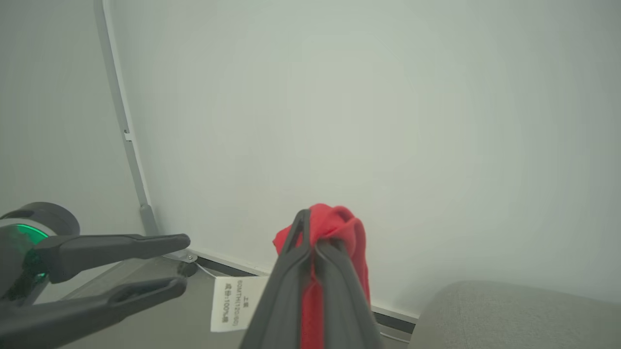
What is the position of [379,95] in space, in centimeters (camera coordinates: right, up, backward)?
(14.9, 20.8, -50.7)

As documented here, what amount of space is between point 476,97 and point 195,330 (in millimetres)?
907

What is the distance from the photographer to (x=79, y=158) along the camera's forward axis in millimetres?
675

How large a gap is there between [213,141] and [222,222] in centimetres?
27.9

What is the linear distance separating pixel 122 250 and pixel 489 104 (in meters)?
0.580

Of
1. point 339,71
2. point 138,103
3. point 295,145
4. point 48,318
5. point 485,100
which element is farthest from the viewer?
point 138,103

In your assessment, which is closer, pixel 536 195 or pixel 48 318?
pixel 48 318

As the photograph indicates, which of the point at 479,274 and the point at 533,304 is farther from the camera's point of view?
the point at 479,274

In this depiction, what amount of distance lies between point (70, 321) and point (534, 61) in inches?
25.16

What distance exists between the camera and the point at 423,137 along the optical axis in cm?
50.6

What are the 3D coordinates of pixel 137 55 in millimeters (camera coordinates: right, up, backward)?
(-508, 408, -693)

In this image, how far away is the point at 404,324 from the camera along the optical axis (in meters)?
0.699

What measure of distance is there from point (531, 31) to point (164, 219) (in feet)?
3.798

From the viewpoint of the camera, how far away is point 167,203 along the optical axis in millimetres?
894

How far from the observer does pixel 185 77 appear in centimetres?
66.4

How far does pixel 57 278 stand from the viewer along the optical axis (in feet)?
0.433

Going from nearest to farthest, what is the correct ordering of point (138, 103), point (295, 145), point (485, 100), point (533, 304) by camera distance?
point (533, 304), point (485, 100), point (295, 145), point (138, 103)

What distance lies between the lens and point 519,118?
431 millimetres

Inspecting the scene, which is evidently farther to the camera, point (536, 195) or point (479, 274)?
point (479, 274)

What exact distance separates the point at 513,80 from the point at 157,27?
0.849 meters

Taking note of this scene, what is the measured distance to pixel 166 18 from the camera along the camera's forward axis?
0.616 meters

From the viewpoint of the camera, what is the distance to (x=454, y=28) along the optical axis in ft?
1.375

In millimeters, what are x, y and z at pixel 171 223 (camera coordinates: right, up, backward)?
(-534, -118, -927)
